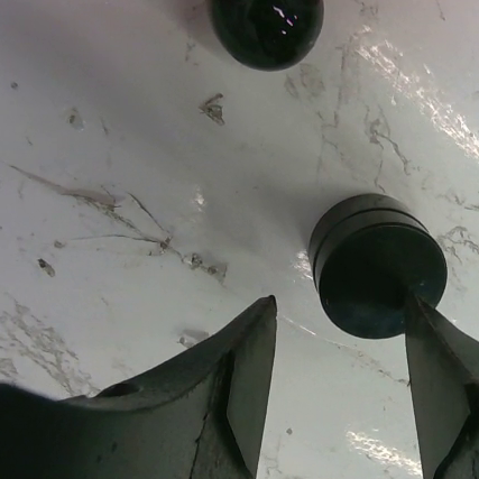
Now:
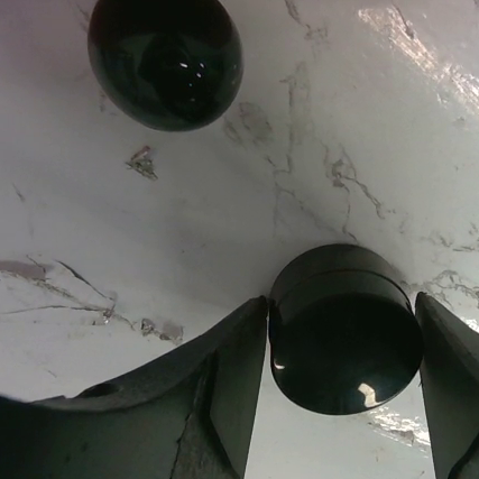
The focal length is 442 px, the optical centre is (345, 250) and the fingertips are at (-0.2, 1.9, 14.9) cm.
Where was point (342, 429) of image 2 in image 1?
[355, 373]
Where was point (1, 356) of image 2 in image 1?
[62, 280]
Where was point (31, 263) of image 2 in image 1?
[104, 192]
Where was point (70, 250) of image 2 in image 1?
[140, 183]
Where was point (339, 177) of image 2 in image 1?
[375, 135]
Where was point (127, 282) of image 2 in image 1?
[185, 217]
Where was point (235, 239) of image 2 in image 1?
[283, 184]
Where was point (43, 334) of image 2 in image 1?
[103, 262]
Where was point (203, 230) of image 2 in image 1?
[257, 173]
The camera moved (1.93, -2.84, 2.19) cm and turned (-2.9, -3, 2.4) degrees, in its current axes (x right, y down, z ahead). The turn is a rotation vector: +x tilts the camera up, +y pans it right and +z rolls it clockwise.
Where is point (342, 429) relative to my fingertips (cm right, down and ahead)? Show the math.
In image 1: (355, 373)
Lens distortion: small
With the camera's turn undone = (355, 373) rotated by (2.9, 3, -2.4) degrees = (383, 349)
Shift in y = 349 - 429 = -80 px
Pixels from centre = 349 - 250 = 99 px
Depth = (focal length · move down - pixels from centre · move ahead) / shift = (442 · (-2.84) - 99 · 2.19) / (-80) = (-1255.28 - 216.81) / (-80) = -1472.09 / (-80) = 18.4 cm
Right of the camera = (x - centre x) · depth / focal length = (342 - 345) · 18.4 / 442 = -0.1 cm
Down from the camera = (y - centre y) · depth / focal length = (429 - 250) · 18.4 / 442 = 7.5 cm
From the fingertips = (right, down, depth) - fingertips = (-0.1, 7.5, 18.4) - (-0.2, 1.9, 14.9) = (0.1, 5.6, 3.5) cm
Is that point where the fingertips would close? no
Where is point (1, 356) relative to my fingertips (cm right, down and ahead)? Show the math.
In image 1: (62, 280)
Lens distortion: small
With the camera's turn undone = (62, 280) rotated by (2.9, 3, -2.4) degrees = (95, 268)
Shift in x = 95 - 1 = 94 px
Pixels from centre = 95 - 345 = -250 px
Depth = (focal length · move right - pixels from centre · move ahead) / shift = (442 · 1.93 - (-250) · 2.19) / 94 = (853.06 - (-547.5)) / 94 = 1400.56 / 94 = 14.9 cm
Right of the camera ≈ -11.8 cm
Down from the camera ≈ 3.6 cm
From the fingertips = (right, down, depth) - fingertips = (-11.8, 3.6, 14.9) - (-0.2, 1.9, 14.9) = (-11.6, 1.7, 0.0) cm
Is that point where the fingertips would close? no
